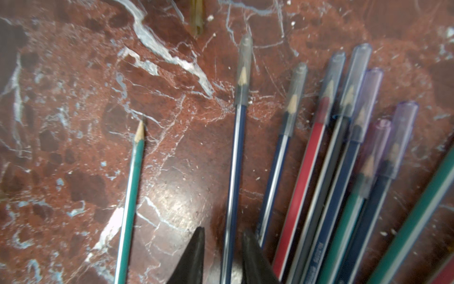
Before grasping the pencils at column 327, row 174, what lateral and vertical alignment move is needed?
=> 6.5 centimeters right, then 2.7 centimeters up
Before grasping the green pencil at column 131, row 184, what lateral and vertical alignment move is needed?
=> 6.5 centimeters left, then 1.3 centimeters up
Before grasping the dark blue pencil at column 232, row 172, what lateral and vertical alignment move is needed?
=> 0.6 centimeters right, then 2.4 centimeters up
camera to the green pencil at column 131, row 184 distance pls
=> 11.2 centimeters
How much further along its pointing direction must the tool tip go to reach the level of the pencils at column 327, row 174?
=> 2.0 centimeters
In the direction the gripper is pointing, how far off is the dark blue pencil at column 232, row 172?
=> 2.4 centimeters
